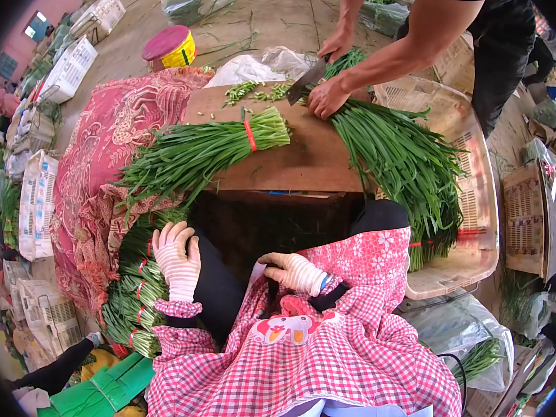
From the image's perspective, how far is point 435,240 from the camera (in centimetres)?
71.5

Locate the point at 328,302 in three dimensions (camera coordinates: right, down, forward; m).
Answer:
(0.098, 0.183, 0.380)

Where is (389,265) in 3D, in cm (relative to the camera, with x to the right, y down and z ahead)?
(22.4, 11.6, 37.8)

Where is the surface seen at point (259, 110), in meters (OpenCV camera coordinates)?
(-0.057, -0.297, 0.599)

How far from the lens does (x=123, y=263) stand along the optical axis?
0.67 metres

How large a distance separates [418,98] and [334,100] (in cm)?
43.7

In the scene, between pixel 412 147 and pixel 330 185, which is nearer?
pixel 412 147

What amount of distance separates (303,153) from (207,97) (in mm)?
386

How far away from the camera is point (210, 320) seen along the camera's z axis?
47.7 centimetres

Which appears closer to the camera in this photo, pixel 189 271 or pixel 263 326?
pixel 263 326

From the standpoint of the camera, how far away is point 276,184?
0.57m

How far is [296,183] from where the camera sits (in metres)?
0.57

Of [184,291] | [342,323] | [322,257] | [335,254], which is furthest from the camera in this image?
[322,257]

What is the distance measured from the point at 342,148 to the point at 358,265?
0.33 m

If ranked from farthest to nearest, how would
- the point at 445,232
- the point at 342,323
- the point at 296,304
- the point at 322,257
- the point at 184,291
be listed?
the point at 445,232, the point at 322,257, the point at 296,304, the point at 184,291, the point at 342,323

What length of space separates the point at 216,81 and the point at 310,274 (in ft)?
2.72

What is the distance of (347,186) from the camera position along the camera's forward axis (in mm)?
556

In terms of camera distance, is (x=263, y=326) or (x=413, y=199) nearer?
(x=263, y=326)

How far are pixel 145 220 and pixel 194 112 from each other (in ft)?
1.40

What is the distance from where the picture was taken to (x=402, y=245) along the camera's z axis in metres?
0.38

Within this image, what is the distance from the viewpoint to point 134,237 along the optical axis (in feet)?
2.27

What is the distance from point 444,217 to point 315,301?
66.8cm

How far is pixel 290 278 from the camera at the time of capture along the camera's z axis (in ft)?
1.34
